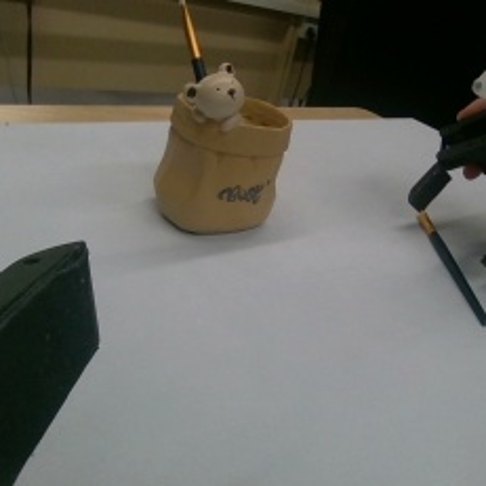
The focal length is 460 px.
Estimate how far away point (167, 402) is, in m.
0.19
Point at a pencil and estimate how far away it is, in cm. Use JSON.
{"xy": [423, 217], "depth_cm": 40.2}
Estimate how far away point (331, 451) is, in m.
0.19
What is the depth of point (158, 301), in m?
0.24
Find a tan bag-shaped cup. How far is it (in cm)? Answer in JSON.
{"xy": [219, 167], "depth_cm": 27.8}
